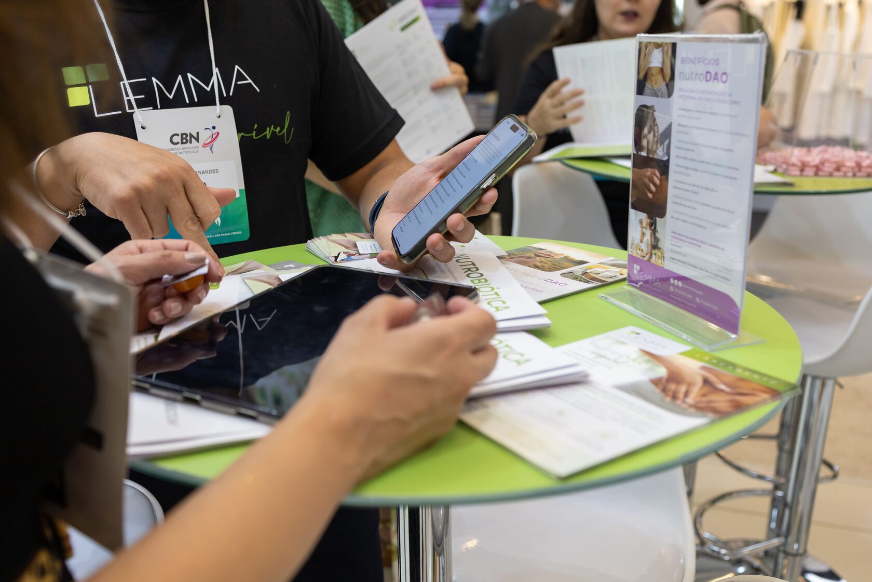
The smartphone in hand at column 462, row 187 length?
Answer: 150 millimeters.
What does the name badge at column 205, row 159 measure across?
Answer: 108 millimeters.
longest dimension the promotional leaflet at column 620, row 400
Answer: 207 millimeters.
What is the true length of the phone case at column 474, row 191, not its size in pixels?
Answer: 151 millimeters.
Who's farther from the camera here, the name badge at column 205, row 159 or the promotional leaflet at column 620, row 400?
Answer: The name badge.
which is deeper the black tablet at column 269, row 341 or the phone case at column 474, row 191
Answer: The phone case.
